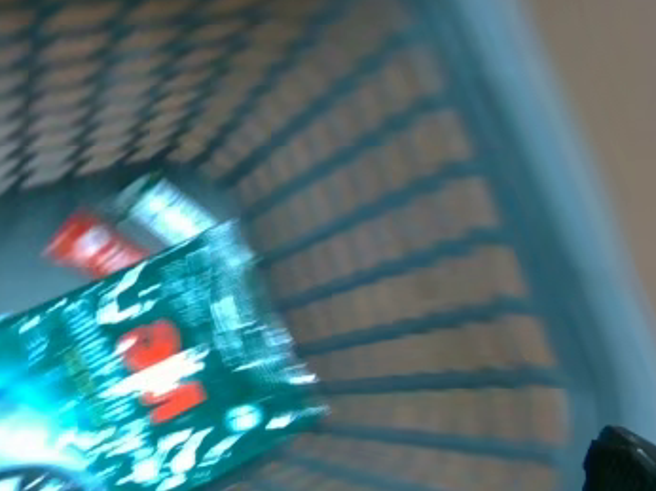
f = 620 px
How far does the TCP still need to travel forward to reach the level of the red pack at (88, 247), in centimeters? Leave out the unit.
29.6

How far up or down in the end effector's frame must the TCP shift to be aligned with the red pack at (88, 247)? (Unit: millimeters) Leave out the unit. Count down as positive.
109

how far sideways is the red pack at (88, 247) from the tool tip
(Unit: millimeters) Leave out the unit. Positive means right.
-123

